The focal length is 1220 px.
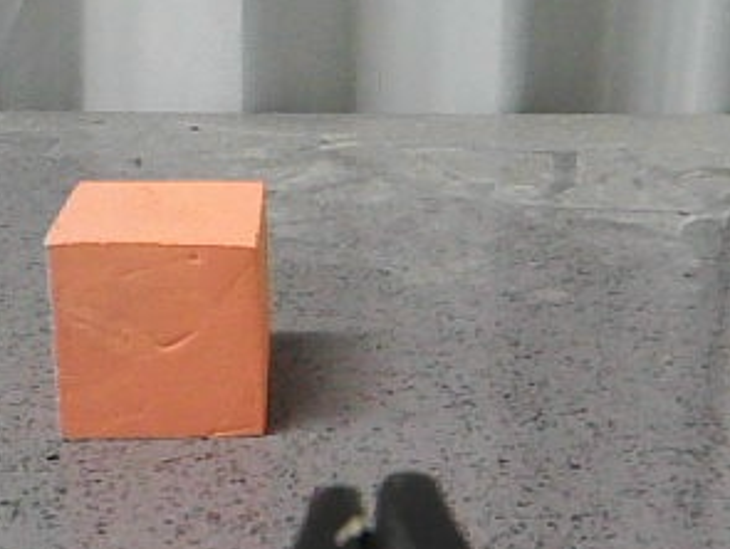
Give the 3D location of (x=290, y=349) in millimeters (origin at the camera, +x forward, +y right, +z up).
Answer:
(422, -26, -26)

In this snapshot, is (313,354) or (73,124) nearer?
(313,354)

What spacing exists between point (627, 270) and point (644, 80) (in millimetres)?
276

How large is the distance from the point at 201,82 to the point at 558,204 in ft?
0.868

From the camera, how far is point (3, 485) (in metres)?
0.337

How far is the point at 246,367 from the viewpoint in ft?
1.169

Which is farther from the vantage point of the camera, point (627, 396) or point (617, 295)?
point (617, 295)

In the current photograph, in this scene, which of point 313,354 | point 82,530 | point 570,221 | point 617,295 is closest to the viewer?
point 82,530

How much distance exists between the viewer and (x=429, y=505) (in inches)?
4.22

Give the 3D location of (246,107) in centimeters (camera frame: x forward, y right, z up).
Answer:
(74.4, -7.3, 10.2)

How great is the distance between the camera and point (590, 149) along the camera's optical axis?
66.3 centimetres

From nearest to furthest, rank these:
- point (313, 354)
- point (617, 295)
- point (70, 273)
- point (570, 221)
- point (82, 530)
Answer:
point (82, 530) < point (70, 273) < point (313, 354) < point (617, 295) < point (570, 221)

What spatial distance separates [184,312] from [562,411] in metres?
0.122

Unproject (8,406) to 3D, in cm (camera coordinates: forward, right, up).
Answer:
(38.1, -11.1, -4.1)

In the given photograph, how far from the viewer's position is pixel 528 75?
28.98 inches

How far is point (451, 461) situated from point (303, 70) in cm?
42.8

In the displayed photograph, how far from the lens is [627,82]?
2.417ft

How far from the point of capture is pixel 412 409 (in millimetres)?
381

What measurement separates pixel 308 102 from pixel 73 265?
417 mm

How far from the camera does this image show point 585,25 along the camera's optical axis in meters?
0.724

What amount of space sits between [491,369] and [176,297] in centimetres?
11.6

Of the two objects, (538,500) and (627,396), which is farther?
(627,396)

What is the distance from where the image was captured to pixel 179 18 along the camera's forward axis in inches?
28.45
